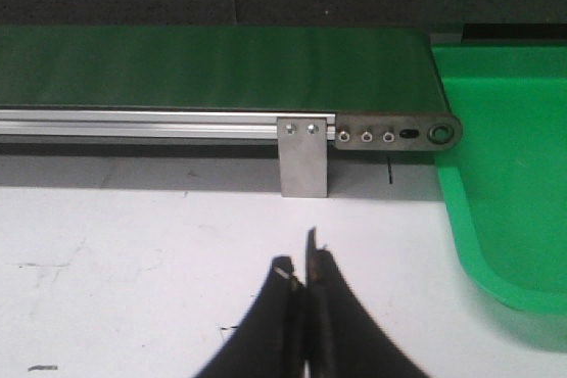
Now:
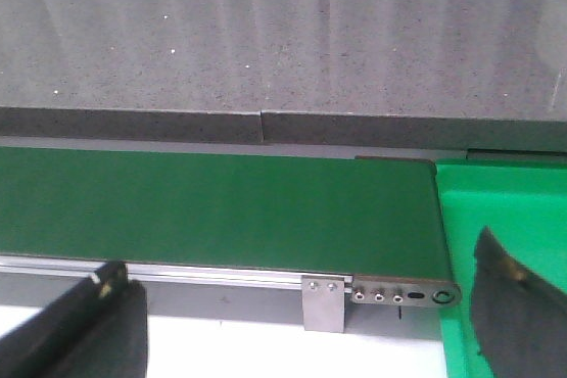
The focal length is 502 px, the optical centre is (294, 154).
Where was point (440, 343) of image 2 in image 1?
[439, 202]
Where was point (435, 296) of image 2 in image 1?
[432, 134]
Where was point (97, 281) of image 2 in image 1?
on the gripper
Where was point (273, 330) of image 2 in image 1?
[246, 197]
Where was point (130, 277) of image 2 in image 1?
on the gripper
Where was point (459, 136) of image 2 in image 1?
[454, 7]
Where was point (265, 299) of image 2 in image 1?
[237, 172]
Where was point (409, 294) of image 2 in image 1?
[401, 132]
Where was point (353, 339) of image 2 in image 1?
[338, 203]
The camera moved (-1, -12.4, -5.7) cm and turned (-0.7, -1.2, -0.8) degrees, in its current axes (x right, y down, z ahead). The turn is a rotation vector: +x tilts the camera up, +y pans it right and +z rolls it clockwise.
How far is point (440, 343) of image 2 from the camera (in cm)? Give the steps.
In image 1: (439, 202)
Lens distortion: small
With the camera's turn undone = (439, 202) rotated by (0.7, 1.2, 0.8) degrees = (450, 198)
Shift in y = 198 − 343 = -145 px
Pixels from centre = 198 − 154 = 44 px
Depth = (focal length × move down − pixels from centre × move ahead) ÷ shift = (502 × (-12.4) − 44 × (-5.7)) ÷ (-145) = (-6224.8 − (-250.8)) ÷ (-145) = -5974 ÷ (-145) = 41.2 cm
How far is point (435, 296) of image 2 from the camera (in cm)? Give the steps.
In image 1: (432, 134)
Lens distortion: small
With the camera's turn undone = (432, 134) rotated by (0.7, 1.2, 0.8) degrees = (444, 130)
Shift in y = 130 − 296 = -166 px
Pixels from centre = 130 − 154 = -24 px
Depth = (focal length × move down − pixels from centre × move ahead) ÷ shift = (502 × (-12.4) − (-24) × (-5.7)) ÷ (-166) = (-6224.8 − 136.8) ÷ (-166) = -6361.6 ÷ (-166) = 38.3 cm
